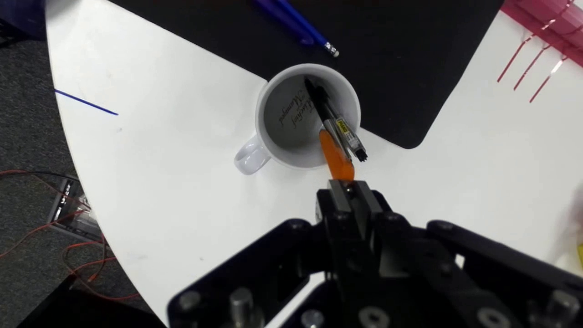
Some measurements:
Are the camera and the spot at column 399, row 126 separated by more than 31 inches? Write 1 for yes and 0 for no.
0

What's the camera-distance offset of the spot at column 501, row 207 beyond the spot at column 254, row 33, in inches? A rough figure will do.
My estimate is 3 inches.

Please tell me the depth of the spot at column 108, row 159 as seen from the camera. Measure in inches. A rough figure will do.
Roughly 14 inches from the viewpoint.

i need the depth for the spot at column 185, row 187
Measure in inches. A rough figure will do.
Looks like 14 inches.

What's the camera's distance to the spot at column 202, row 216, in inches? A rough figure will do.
It's roughly 15 inches from the lens.

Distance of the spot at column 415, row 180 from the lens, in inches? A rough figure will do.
About 15 inches from the camera.

